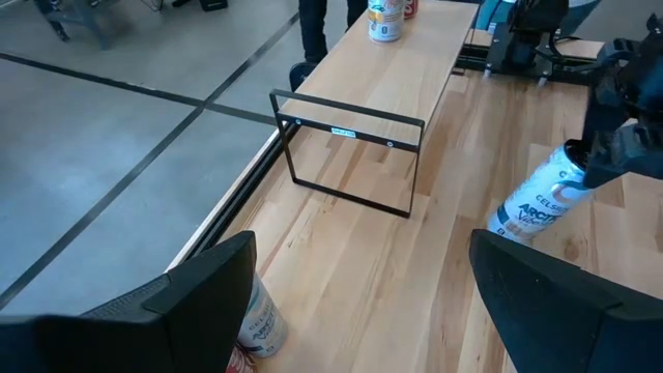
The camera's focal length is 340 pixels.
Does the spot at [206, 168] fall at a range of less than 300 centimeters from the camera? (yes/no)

yes

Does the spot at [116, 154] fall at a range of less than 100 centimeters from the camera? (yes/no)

no

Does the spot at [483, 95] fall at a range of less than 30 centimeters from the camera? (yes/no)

no

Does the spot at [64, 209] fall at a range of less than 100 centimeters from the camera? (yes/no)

no

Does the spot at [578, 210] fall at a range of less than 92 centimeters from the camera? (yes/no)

yes

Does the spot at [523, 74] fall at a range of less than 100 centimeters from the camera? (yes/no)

yes

